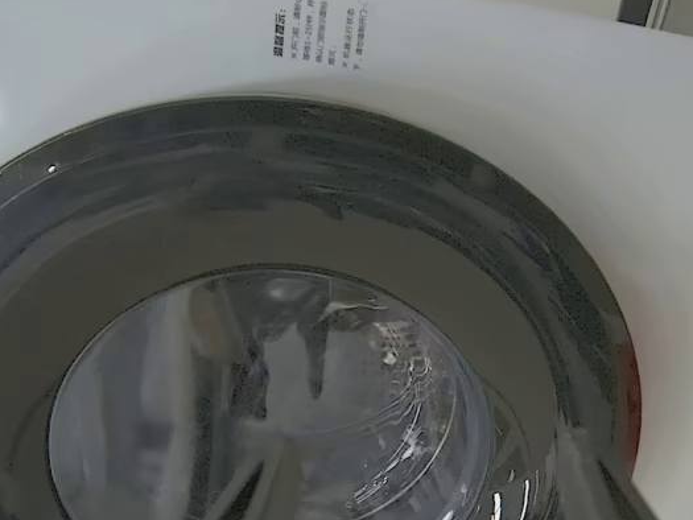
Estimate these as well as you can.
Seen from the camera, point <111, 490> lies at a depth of 45.2 cm.
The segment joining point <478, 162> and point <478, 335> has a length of 9.5 cm.
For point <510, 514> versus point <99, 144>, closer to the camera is point <99, 144>.
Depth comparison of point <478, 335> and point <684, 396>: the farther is point <684, 396>.
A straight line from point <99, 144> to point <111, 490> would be 25.4 cm long.
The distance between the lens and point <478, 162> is 32.2 cm.
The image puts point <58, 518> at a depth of 42.8 cm.
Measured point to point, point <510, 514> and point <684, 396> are 15.1 cm apart.
